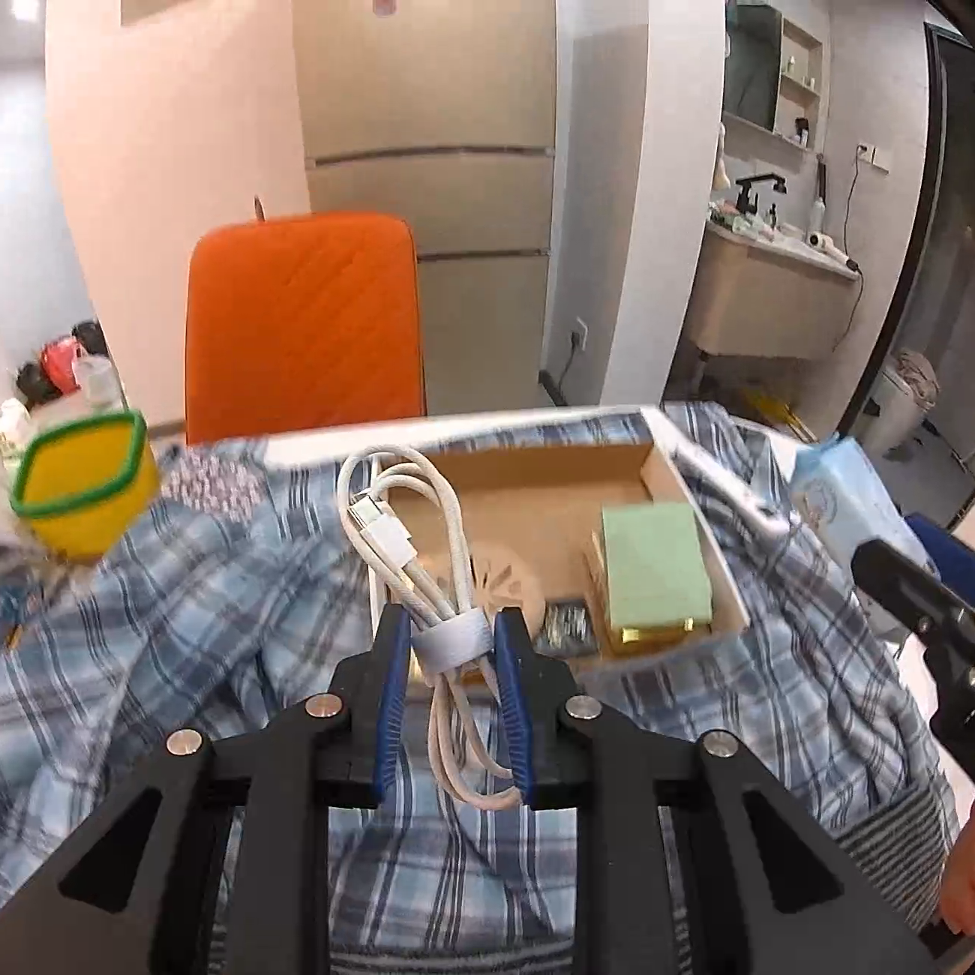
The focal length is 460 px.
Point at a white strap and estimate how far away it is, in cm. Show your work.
Position in the image: (442, 648)
Endpoints: (444, 621), (463, 665)
Size in the image = √((463 - 444)² + (665 - 621)²) = 48 px
Real size ≈ 1.3 cm
Distance = focal length × real size / size in the image = 460 × 1.3 / 48 = 12.5 cm
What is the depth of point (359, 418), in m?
0.610
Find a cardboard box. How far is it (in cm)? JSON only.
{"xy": [538, 502], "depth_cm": 37.2}
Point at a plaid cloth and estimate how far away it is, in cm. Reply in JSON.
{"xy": [225, 607], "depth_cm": 27.9}
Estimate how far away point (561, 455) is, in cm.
36.9
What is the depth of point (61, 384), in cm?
187.6
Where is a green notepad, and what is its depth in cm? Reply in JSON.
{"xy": [658, 583], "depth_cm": 28.0}
